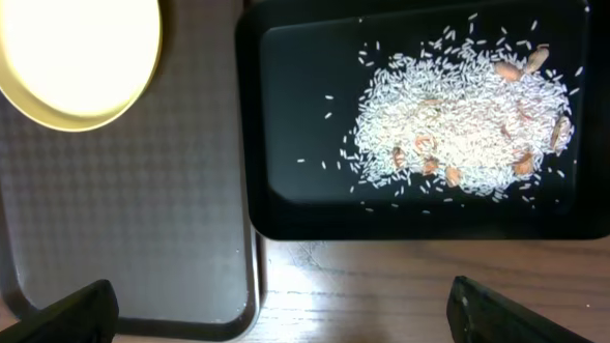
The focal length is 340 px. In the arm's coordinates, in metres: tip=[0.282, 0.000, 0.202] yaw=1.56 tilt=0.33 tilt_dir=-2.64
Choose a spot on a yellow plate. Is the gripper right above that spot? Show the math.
Yellow plate: pixel (69, 50)
Where the gripper would land: (316, 191)
Error right in the image ≈ -0.234 m
Error up in the image ≈ 0.129 m
Image right, in the arm's axes = (cos(yaw), sin(yaw)) = (cos(1.56), sin(1.56)) = (0.011, 1.000)
Image up, in the arm's axes = (-sin(yaw), cos(yaw)) = (-1.000, 0.011)
Move = error right × image right + error up × image up = -0.234 × (0.011, 1.000) + 0.129 × (-1.000, 0.011) = (-0.132, -0.233) m
Goal = tip + move = (0.282, 0.000) + (-0.132, -0.233) = (0.150, -0.233) m
Length of the move = √((-0.132)² + (-0.233)²) = 0.268 m
Lined up (within 0.02 m)? 0.268 ≥ 0.02, so no
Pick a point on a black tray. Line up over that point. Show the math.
Black tray: pixel (302, 36)
Where the gripper would land: (316, 191)
Error right in the image ≈ -0.014 m
Error up in the image ≈ 0.133 m
Image right, in the arm's axes = (cos(yaw), sin(yaw)) = (cos(1.56), sin(1.56)) = (0.011, 1.000)
Image up, in the arm's axes = (-sin(yaw), cos(yaw)) = (-1.000, 0.011)
Move = error right × image right + error up × image up = -0.014 × (0.011, 1.000) + 0.133 × (-1.000, 0.011) = (-0.133, -0.013) m
Goal = tip + move = (0.282, 0.000) + (-0.133, -0.013) = (0.149, -0.013) m
Length of the move = √((-0.133)² + (-0.013)²) = 0.134 m
Lined up before the move (within 0.02 m)? 0.134 ≥ 0.02, so no
